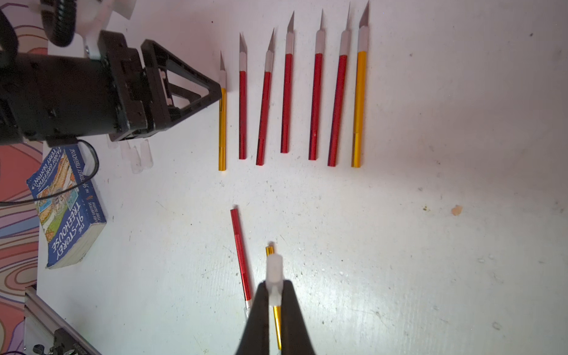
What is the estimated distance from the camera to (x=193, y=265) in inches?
10.78

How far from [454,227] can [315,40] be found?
7.79 inches

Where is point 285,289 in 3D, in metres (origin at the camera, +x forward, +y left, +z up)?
(0.085, -0.001, -0.043)

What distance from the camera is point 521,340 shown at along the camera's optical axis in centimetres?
14.7

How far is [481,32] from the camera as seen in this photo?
15.7 cm

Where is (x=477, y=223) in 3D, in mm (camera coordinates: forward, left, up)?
(157, -143, -32)

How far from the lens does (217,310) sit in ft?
0.840

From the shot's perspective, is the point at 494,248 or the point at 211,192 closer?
the point at 494,248

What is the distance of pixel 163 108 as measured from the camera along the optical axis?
18.2 centimetres

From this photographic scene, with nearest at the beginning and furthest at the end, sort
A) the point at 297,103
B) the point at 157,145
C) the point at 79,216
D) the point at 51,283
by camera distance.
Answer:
the point at 297,103, the point at 157,145, the point at 79,216, the point at 51,283

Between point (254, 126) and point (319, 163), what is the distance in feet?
0.287

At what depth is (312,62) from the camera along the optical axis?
209 millimetres

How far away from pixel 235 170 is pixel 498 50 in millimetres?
246

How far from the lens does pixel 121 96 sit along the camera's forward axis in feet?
0.513

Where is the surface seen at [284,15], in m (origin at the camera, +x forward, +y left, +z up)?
(0.223, 0.000, 0.165)

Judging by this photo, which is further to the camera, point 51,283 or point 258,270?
point 51,283

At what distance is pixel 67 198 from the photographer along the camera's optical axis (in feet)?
1.219

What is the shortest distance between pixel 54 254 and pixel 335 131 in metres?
0.535

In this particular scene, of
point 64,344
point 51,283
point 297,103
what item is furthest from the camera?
point 51,283

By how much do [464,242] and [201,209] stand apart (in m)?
0.268

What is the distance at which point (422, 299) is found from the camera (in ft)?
0.558

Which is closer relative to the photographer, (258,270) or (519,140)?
(519,140)

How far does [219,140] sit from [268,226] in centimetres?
11.9
